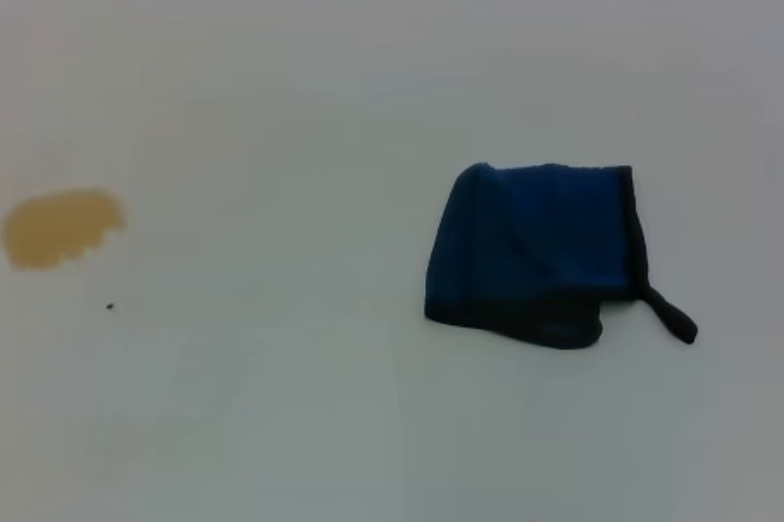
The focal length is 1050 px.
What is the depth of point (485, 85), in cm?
69.3
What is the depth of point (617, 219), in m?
0.614
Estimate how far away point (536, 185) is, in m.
0.631
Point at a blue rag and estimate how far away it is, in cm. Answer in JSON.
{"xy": [538, 245], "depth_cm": 60.1}
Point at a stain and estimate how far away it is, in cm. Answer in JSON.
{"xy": [47, 229], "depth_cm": 62.3}
